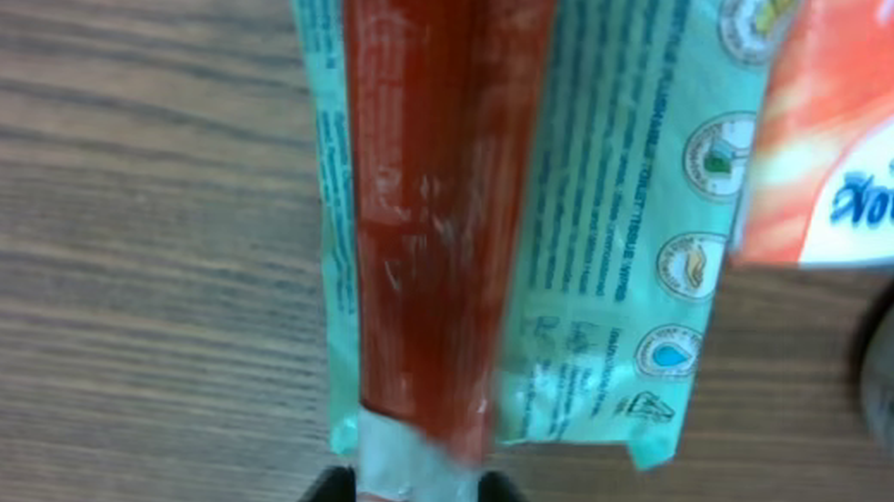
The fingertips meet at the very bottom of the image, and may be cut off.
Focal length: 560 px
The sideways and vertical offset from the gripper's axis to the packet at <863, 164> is 7.0 cm to the right and 5.3 cm up.
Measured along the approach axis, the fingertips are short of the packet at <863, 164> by 1.7 cm.
